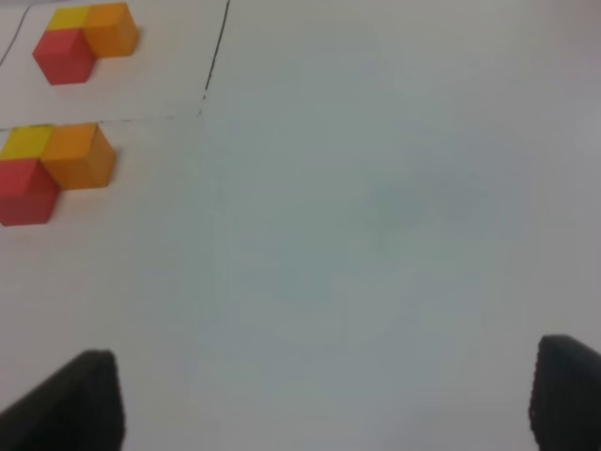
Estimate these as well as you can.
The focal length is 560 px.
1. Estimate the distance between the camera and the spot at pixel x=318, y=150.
50.3 centimeters
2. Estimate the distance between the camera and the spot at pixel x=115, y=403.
11.8 centimeters
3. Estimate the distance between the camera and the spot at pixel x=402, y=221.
44.1 centimeters
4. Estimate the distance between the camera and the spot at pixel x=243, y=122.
54.0 centimeters
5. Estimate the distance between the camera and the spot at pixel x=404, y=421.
34.6 centimeters
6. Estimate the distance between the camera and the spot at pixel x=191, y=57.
61.8 centimeters
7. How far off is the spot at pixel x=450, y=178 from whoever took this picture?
46.1 centimeters
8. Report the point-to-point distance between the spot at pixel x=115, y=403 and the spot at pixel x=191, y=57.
55.3 centimeters
